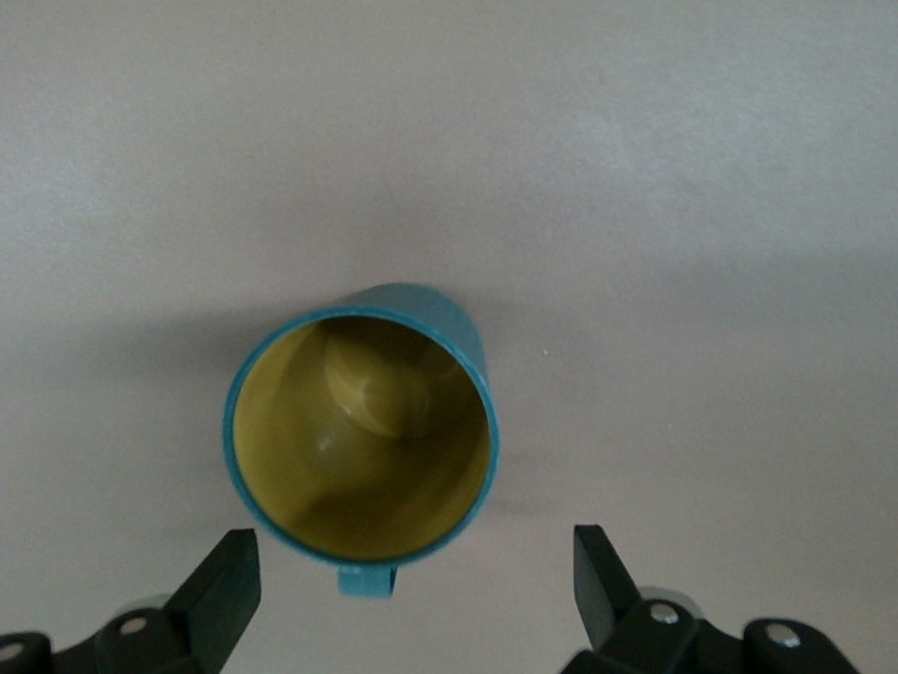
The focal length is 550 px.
To bring the tool in line with the cup, nudge it left.
In the wrist view, the vertical jog that puts the tool tip in line with the cup is 1.0 centimeters up.
The forward offset of the cup from the gripper's fingertips along the approach axis is 8.4 centimeters.
